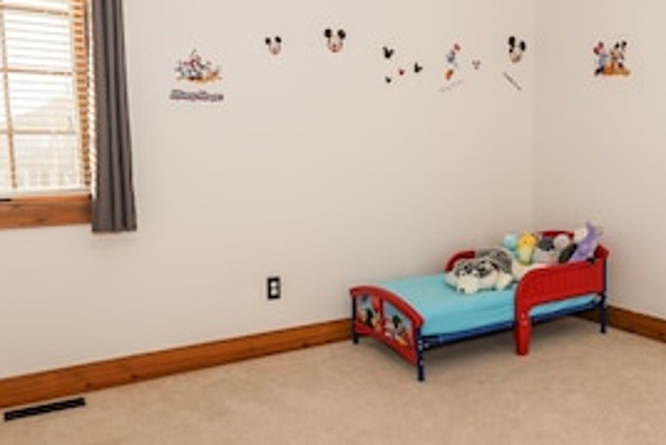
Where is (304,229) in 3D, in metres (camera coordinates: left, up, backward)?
(0.12, -0.04, -3.98)

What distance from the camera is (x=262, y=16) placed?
3.73 m

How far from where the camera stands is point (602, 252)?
12.4 feet

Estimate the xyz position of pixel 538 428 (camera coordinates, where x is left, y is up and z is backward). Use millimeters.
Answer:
(-898, -896, -2718)

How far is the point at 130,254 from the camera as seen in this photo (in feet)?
11.9

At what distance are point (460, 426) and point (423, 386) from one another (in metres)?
0.49

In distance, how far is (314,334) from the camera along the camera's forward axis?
4028mm

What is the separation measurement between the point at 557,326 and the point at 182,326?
227 cm

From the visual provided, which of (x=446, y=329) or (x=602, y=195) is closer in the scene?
(x=446, y=329)

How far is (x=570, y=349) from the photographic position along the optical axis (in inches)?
144

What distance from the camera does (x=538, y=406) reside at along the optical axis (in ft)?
9.63

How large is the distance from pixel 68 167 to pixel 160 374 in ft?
3.71

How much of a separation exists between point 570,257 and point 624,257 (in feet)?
1.51

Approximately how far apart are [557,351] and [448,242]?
3.69 feet

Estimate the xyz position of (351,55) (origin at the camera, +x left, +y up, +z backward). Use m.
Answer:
(-0.15, 1.01, -3.97)

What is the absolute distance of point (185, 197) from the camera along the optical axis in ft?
12.1

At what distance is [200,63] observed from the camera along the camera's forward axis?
3.64 metres

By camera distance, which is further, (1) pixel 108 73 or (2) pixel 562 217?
(2) pixel 562 217

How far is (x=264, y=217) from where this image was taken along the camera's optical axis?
3.88 metres

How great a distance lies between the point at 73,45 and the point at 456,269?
225cm
